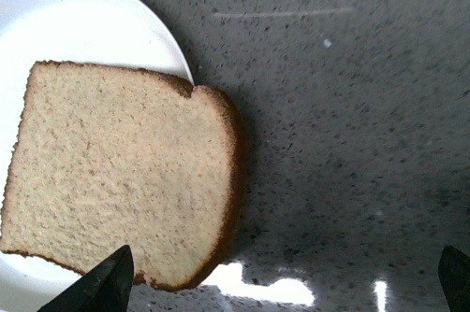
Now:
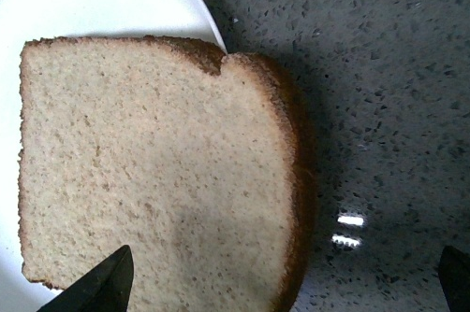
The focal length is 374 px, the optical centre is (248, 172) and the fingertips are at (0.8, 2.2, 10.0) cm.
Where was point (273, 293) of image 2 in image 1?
[214, 239]
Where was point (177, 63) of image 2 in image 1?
[161, 87]
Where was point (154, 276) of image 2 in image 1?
[124, 236]
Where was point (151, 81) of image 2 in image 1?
[139, 98]
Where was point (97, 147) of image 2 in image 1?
[88, 142]
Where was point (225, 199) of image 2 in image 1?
[186, 179]
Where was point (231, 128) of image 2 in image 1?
[194, 132]
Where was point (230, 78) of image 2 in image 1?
[197, 101]
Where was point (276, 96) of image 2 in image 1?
[226, 113]
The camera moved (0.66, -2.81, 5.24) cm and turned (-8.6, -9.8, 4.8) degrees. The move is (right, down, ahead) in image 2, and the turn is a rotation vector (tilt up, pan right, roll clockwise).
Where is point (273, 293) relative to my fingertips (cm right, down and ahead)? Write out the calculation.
Same point in image 1: (214, 239)
Lens distortion: small
Without the rotation = (214, 239) rotated by (8.6, 9.8, -4.8) degrees = (282, 182)
Parallax in y = 182 - 293 = -111 px
Pixels from centre = 182 - 172 = 10 px
Depth = (focal length * move down - pixels from centre * move ahead) / parallax = (374 * (-2.81) - 10 * 5.24) / (-111) = (-1050.94 - 52.4) / (-111) = -1103.34 / (-111) = 9.9 cm
Right of the camera = (x - centre x) * depth / focal length = (273 - 248) * 9.9 / 374 = 0.7 cm
Down from the camera = (y - centre y) * depth / focal length = (293 - 172) * 9.9 / 374 = 3.2 cm
From the fingertips = (right, down, depth) - fingertips = (0.7, 3.2, 9.9) - (0.8, 2.2, 10.0) = (-0.1, 1.0, -0.1) cm
Between the fingers? yes
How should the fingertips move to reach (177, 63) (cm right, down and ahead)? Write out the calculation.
Same point in image 1: (161, 87)
Lens distortion: small
Without the rotation = (161, 87) rotated by (8.6, 9.8, -4.8) degrees = (215, 34)
Parallax in x = 215 - 177 = 38 px
Pixels from centre = 215 - 248 = -33 px
Depth = (focal length * move right - pixels from centre * move ahead) / parallax = (374 * 0.66 - (-33) * 5.24) / 38 = (246.84 - (-172.92)) / 38 = 419.76 / 38 = 11.0 cm
Right of the camera = (x - centre x) * depth / focal length = (177 - 248) * 11.0 / 374 = -2.1 cm
Down from the camera = (y - centre y) * depth / focal length = (63 - 172) * 11.0 / 374 = -3.2 cm
From the fingertips = (right, down, depth) - fingertips = (-2.1, -3.2, 11.0) - (0.8, 2.2, 10.0) = (-2.9, -5.4, 1.0) cm
Between the fingers? no
